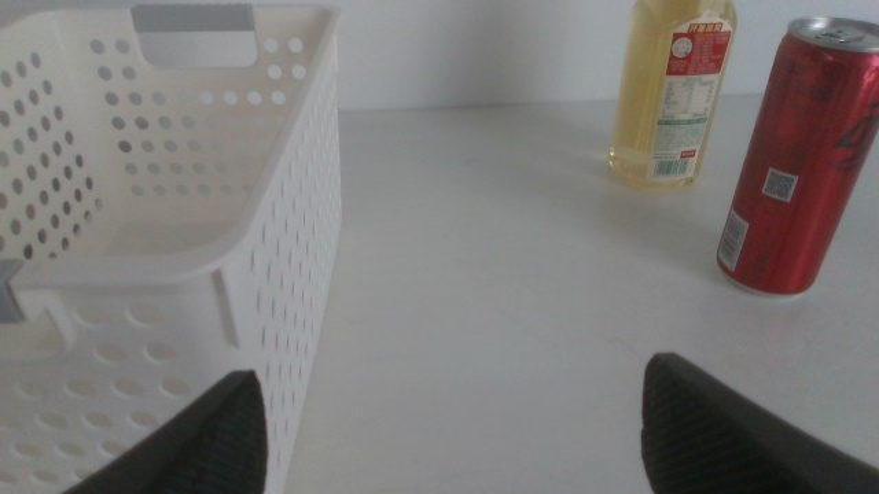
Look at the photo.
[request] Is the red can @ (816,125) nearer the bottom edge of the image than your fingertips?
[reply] No.
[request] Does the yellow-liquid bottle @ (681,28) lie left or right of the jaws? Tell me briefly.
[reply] To bring the tool in line with the yellow-liquid bottle @ (681,28), nudge it right.
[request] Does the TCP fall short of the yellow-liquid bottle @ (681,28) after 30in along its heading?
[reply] no
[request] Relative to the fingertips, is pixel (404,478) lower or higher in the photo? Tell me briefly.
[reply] Pixel (404,478) is lower in the photo.
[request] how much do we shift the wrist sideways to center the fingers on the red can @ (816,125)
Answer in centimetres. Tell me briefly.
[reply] The side-to-side move that centers the gripper on the red can @ (816,125) is 17.7cm right.
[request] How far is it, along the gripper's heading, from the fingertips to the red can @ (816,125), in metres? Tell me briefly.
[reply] The red can @ (816,125) lies ahead of the gripper tips, along the gripper axis, by 0.198m.
